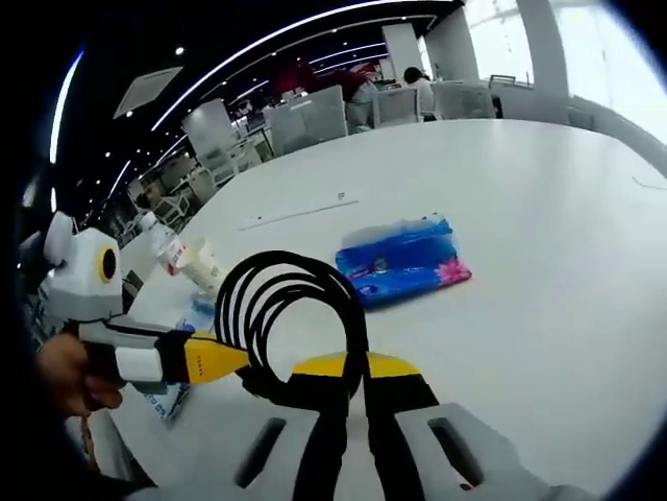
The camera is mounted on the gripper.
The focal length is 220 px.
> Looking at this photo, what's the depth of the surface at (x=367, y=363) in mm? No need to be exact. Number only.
98
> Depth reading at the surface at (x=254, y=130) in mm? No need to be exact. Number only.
3369
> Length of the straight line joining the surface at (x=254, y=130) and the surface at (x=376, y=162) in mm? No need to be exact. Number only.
4008
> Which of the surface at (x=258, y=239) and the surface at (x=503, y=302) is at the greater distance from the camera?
surface at (x=258, y=239)
